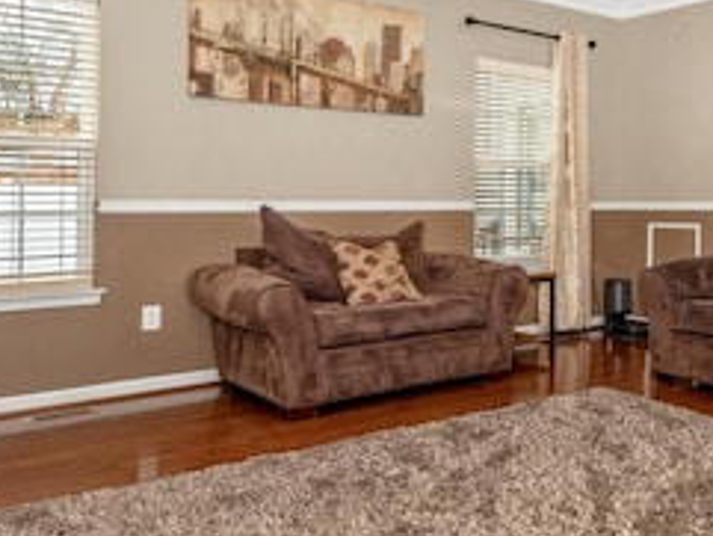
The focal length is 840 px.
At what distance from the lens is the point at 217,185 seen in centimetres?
492

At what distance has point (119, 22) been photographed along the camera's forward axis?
4.57 meters

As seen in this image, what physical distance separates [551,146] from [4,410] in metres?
3.74

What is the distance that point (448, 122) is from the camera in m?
5.62

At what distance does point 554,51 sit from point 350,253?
244 cm

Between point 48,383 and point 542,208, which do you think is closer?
point 48,383

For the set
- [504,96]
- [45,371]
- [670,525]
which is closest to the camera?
[670,525]

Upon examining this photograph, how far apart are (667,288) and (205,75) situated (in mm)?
2783

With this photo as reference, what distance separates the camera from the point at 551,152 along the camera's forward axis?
6.05m

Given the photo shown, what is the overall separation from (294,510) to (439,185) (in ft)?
10.3

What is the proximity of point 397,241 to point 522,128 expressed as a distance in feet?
5.20

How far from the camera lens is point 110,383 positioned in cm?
473

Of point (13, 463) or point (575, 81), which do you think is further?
point (575, 81)

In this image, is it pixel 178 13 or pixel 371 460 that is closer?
pixel 371 460

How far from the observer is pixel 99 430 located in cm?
410

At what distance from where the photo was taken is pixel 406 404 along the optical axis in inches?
171

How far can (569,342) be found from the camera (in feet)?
19.1

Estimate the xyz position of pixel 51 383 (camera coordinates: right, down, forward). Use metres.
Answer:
(-1.40, 0.53, 4.60)

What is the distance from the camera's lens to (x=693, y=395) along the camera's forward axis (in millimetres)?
4202

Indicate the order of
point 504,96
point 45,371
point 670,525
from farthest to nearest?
point 504,96
point 45,371
point 670,525

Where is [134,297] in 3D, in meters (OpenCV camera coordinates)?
(-1.08, 0.12, 4.76)

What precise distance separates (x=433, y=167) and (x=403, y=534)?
131 inches

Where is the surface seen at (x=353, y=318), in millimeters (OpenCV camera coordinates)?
(24, 231, 4227)
